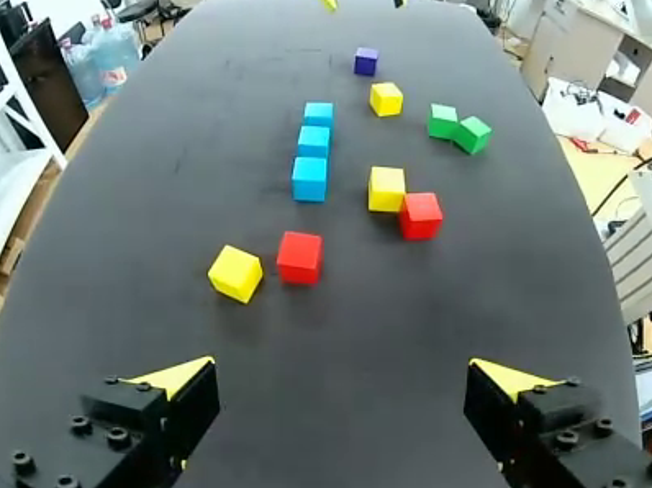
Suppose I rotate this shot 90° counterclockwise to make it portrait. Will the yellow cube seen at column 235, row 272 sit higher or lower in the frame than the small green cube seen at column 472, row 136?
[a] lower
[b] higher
[a]
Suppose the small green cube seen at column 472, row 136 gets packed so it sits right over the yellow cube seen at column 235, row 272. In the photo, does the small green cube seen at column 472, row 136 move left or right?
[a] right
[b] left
[b]
